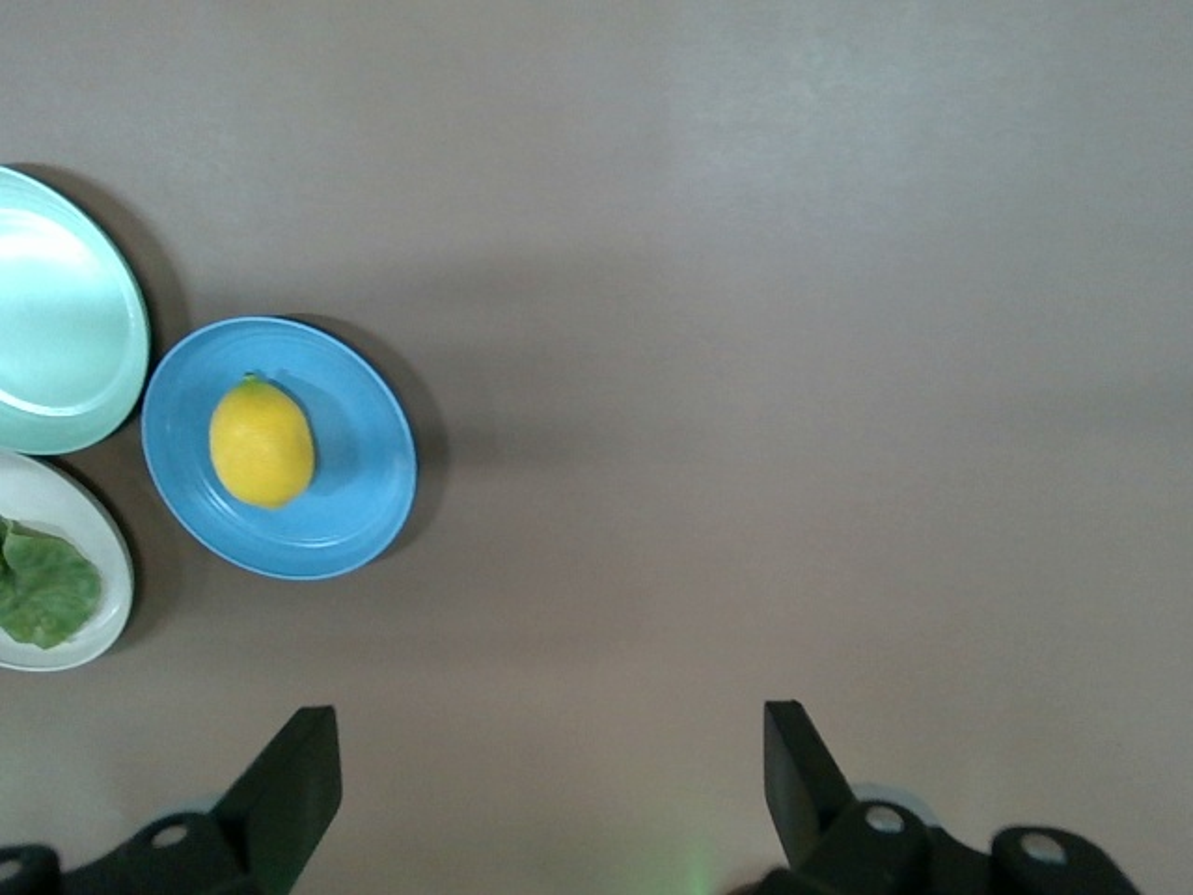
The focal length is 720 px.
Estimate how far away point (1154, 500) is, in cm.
50.2
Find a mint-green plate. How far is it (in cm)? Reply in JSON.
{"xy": [71, 308], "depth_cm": 49.8}
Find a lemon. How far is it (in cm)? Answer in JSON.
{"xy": [258, 437], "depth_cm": 46.9}
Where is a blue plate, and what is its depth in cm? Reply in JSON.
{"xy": [355, 508], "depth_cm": 53.6}
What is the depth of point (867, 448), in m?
0.505
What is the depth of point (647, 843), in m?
0.640
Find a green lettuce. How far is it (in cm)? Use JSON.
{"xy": [47, 578], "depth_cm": 57.1}
